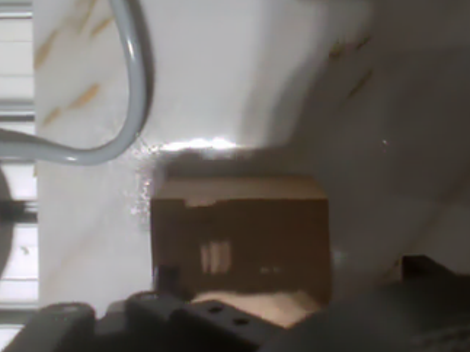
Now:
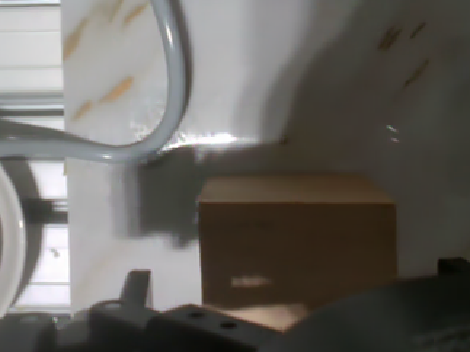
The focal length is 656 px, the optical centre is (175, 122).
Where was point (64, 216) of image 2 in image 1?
[34, 215]
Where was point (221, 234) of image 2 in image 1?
[172, 229]
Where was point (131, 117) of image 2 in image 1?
[97, 122]
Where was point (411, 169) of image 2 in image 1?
[356, 172]
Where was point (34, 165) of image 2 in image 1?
[6, 167]
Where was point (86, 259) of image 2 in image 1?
[54, 256]
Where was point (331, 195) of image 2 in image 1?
[274, 193]
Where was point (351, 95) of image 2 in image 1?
[301, 103]
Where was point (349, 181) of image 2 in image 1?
[297, 182]
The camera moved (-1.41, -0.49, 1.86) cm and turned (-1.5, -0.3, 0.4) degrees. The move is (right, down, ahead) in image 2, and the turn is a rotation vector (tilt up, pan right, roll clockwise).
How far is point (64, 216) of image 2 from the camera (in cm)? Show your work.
Same point in image 1: (34, 215)
Lens distortion: small
Corrected for the turn = (34, 215) rotated by (1.5, 0.3, -0.4) degrees = (39, 198)
Shift in x = 39 - 64 = -25 px
Pixels from centre = 39 - 175 = -136 px
Depth = (focal length · move right - pixels from centre · move ahead) / shift = (656 · (-1.41) - (-136) · 1.86) / (-25) = (-924.96 - (-252.96)) / (-25) = -672 / (-25) = 26.9 cm
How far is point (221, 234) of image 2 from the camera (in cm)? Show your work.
Same point in image 1: (172, 229)
Lens distortion: small
Corrected for the turn = (172, 229) rotated by (1.5, 0.3, -0.4) degrees = (176, 211)
Shift in x = 176 - 221 = -45 px
Pixels from centre = 176 - 175 = 1 px
Depth = (focal length · move right - pixels from centre · move ahead) / shift = (656 · (-1.41) - 1 · 1.86) / (-45) = (-924.96 - 1.86) / (-45) = -926.82 / (-45) = 20.6 cm
